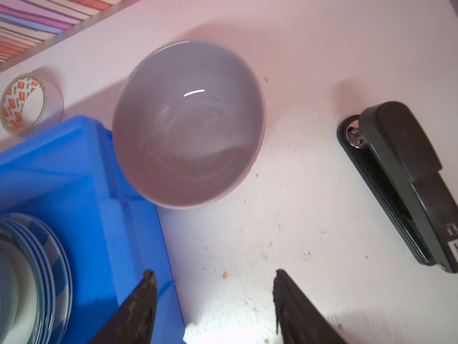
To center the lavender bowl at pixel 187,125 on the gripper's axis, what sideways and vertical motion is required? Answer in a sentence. The sideways and vertical offset from the gripper's axis to the lavender bowl at pixel 187,125 is 3.4 centimetres to the left and 2.4 centimetres up.
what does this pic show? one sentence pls A gripper's view of a pale table with a mauve bowl, a black stapler, a roll of tape, a blue bin of dishes and a striped colorful item in the corner.
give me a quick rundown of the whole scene A light tabletop holds an empty mauve bowl near the top, a black stapler on the right and a blue bin with round, plate-like dishes in it on the left. A roll of tape and something with colorful stripes sit in the upper left. Two dark gripper fingertips poke in at the bottom edge.
